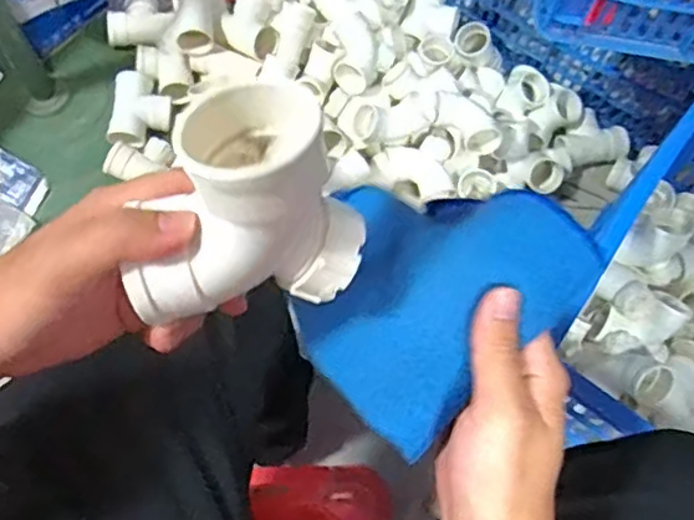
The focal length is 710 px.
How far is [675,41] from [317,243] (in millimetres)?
587

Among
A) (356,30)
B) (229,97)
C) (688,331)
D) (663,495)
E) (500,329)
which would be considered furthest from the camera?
(356,30)

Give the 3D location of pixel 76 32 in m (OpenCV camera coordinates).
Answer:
(-0.432, -0.363, 1.134)

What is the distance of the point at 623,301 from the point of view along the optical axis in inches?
34.76

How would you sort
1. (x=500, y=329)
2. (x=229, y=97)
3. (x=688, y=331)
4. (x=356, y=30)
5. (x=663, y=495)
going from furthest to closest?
1. (x=356, y=30)
2. (x=688, y=331)
3. (x=663, y=495)
4. (x=500, y=329)
5. (x=229, y=97)

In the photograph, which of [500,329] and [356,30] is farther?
[356,30]

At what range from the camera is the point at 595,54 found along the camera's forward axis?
3.388 ft

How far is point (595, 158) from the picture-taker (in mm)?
1119

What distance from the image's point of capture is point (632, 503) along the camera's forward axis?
37.0 centimetres

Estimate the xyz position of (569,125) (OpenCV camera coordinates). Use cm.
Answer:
(34.7, -21.1, 110.8)

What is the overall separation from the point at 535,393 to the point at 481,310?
43 mm

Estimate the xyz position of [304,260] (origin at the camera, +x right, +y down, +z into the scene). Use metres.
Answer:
(-0.018, 0.000, 0.303)

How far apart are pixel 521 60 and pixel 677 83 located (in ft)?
0.78

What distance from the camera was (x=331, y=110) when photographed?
1068 mm

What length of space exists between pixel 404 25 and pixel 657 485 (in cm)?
89.2

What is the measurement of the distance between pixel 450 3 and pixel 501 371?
0.94m

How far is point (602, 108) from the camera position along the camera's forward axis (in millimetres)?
1106

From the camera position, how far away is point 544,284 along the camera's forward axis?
12.87 inches

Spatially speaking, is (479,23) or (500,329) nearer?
(500,329)

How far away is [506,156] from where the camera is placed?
1.09m

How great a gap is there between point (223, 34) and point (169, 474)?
81.1cm

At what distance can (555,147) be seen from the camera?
1103 mm
